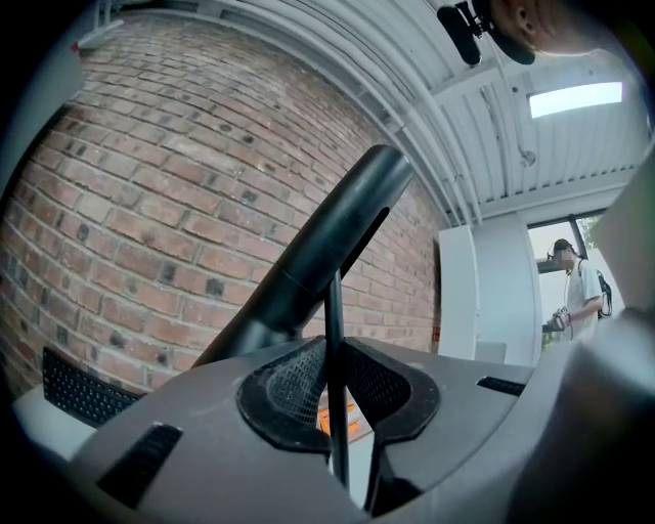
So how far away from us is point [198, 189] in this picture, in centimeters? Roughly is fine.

Maybe 27 centimeters.

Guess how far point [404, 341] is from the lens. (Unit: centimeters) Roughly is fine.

It's roughly 72 centimeters from the lens.

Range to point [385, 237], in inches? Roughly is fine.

It's 28 inches away.

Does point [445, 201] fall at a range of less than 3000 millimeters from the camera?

yep

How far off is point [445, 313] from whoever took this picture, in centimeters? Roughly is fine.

It's about 93 centimeters away.

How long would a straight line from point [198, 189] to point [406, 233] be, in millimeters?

Straight line: 973 millimeters.

